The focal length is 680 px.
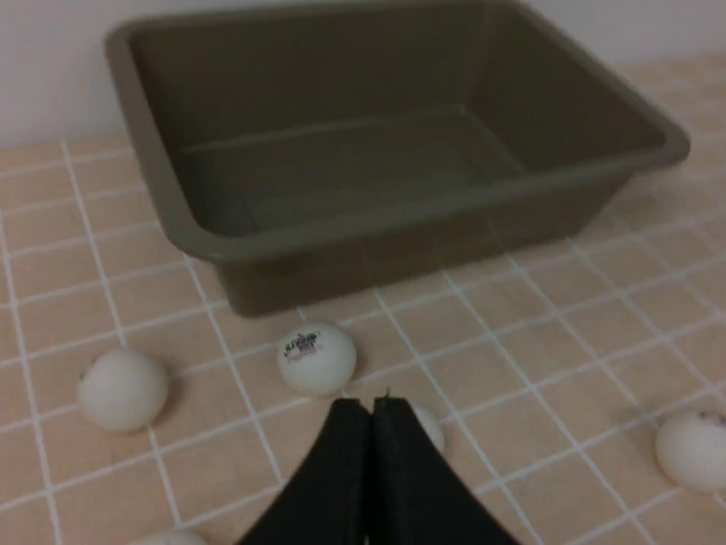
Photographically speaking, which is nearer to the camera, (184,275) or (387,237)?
(387,237)

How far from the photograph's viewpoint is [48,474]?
311 millimetres

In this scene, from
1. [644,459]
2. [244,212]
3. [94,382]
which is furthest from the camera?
[244,212]

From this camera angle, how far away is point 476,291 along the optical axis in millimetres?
416

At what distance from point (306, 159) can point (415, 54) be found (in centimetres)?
11.9

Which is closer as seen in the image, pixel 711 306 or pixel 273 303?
pixel 273 303

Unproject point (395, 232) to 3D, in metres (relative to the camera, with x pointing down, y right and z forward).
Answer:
(-0.020, 0.017, 0.349)

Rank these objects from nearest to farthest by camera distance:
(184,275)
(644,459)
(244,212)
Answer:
(644,459)
(184,275)
(244,212)

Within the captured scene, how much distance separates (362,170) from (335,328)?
0.18 metres

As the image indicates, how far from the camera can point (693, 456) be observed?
1.029 feet

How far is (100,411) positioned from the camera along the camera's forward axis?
1.004 feet

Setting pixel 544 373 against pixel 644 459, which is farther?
pixel 544 373

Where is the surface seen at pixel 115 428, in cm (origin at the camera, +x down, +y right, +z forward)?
(7.2, -11.3, 31.2)

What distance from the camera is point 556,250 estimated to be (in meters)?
0.45

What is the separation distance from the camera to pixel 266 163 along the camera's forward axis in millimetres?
485

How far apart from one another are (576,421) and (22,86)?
0.40 m

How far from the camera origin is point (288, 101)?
0.50 meters

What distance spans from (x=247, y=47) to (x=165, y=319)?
20.0cm

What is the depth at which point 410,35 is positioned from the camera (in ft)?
1.67

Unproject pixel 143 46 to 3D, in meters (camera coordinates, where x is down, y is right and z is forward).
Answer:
(-0.141, -0.137, 0.430)

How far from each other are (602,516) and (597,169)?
176 mm

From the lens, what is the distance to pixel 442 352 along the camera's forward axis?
1.250 feet

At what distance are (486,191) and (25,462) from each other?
10.02 inches
